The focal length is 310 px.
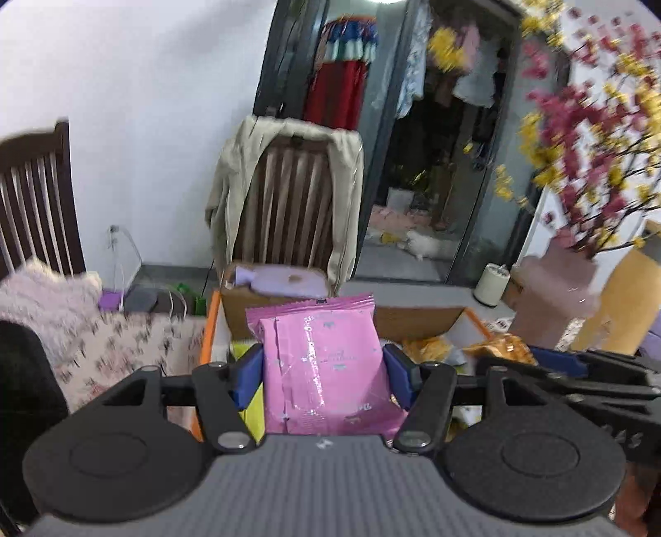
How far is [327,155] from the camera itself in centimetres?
100.1

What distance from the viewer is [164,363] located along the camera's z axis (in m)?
0.285

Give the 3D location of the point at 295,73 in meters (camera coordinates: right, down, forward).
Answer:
(-0.157, -1.027, 1.337)

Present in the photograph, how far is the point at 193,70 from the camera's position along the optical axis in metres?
1.113

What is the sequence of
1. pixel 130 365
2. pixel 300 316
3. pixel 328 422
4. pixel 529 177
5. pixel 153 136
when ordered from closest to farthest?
pixel 328 422 < pixel 300 316 < pixel 130 365 < pixel 153 136 < pixel 529 177

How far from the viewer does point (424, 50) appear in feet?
5.802

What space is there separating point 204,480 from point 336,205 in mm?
1044

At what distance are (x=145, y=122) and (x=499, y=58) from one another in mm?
2833

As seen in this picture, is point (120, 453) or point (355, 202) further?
point (355, 202)

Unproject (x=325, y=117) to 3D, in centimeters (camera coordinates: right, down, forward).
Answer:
(-0.1, -57.3, 102.6)

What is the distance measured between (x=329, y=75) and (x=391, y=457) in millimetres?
1168

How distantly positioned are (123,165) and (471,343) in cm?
137.7

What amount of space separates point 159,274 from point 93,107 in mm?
970

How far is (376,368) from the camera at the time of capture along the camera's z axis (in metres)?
0.124

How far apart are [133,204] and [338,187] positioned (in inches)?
39.99

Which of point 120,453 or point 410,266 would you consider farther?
point 410,266

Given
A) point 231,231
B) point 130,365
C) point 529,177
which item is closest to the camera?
point 130,365

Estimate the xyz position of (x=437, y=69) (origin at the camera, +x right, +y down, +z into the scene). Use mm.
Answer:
(943, -1732, 2062)

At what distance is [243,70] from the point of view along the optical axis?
1.212 meters

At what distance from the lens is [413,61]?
68.97 inches

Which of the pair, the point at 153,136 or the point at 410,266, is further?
the point at 410,266

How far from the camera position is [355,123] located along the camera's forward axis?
107.1 cm

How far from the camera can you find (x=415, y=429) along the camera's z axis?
0.062 m
